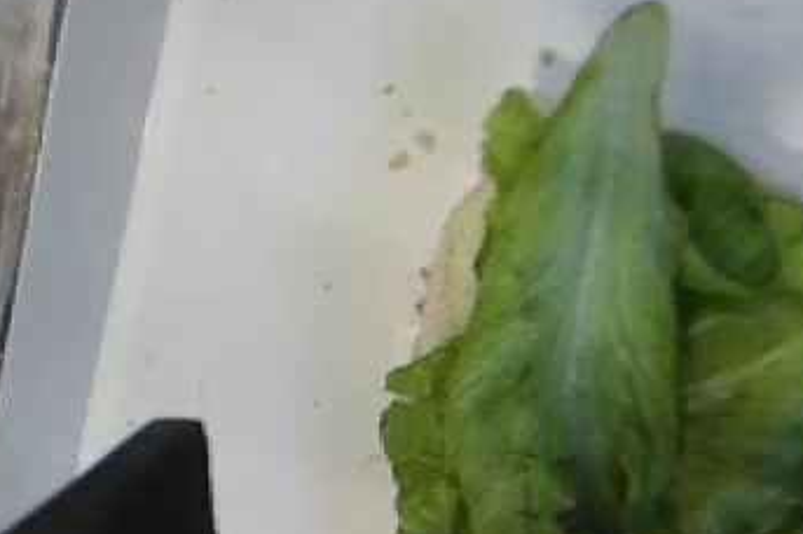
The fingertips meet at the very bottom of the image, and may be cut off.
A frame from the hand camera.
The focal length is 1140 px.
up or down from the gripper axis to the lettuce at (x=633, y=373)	Down
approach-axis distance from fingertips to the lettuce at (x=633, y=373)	0.073 m
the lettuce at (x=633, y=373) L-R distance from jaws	Right: 0.016 m
